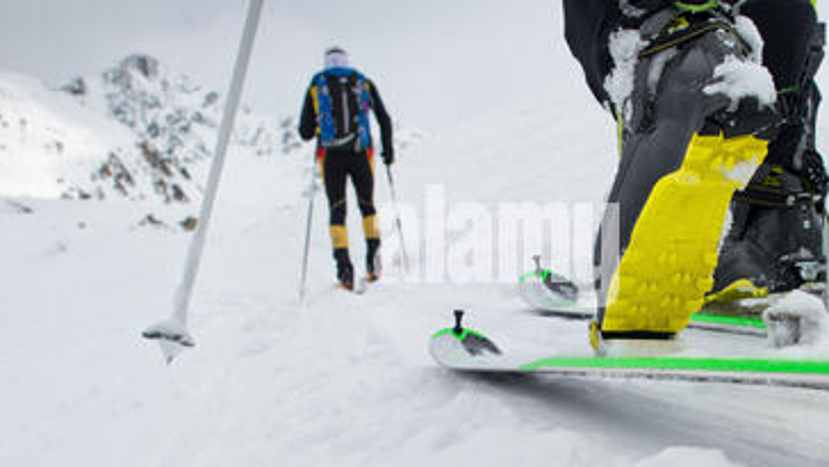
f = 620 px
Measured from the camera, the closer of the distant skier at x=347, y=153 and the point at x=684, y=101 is the point at x=684, y=101.
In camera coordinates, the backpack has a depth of 4.91 m.
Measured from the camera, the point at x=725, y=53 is 1.78 m away.
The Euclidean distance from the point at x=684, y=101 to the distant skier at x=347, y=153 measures 3.67 m.
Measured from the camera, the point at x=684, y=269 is 1.85 m away.
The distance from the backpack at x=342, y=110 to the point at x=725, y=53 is 3.71 m.
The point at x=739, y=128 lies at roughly 1.77 m from the camera.
